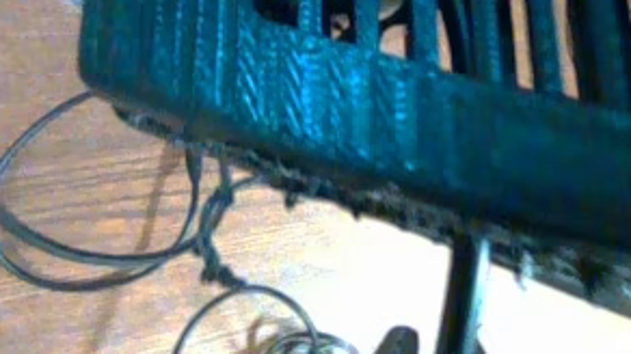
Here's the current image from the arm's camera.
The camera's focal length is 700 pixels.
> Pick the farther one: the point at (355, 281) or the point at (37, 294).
point at (355, 281)
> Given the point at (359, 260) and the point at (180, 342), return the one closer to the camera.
point at (180, 342)
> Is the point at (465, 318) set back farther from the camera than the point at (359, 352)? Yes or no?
no
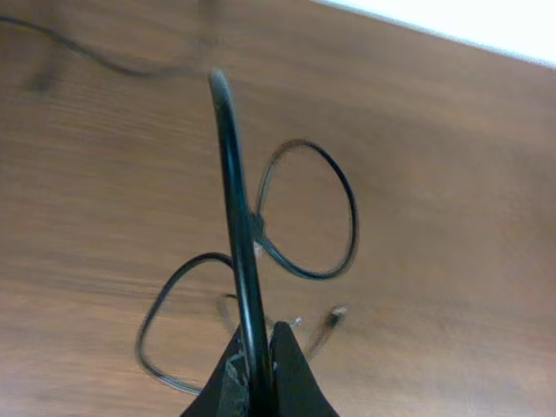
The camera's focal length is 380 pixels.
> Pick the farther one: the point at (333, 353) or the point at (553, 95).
point at (553, 95)
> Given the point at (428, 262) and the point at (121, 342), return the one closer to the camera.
point at (121, 342)
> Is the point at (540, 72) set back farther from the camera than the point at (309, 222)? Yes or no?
yes
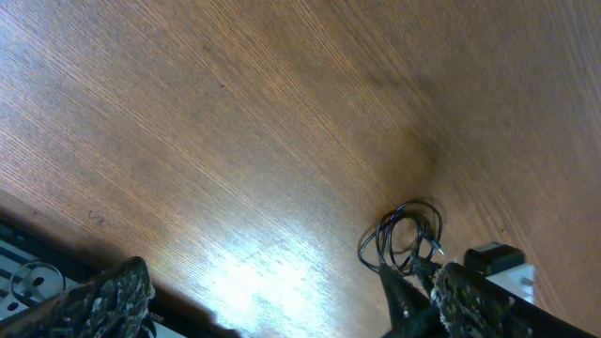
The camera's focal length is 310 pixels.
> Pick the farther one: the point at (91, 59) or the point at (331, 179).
point at (331, 179)
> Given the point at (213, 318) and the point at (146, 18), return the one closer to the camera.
point at (146, 18)
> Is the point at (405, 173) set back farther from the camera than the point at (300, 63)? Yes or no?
yes
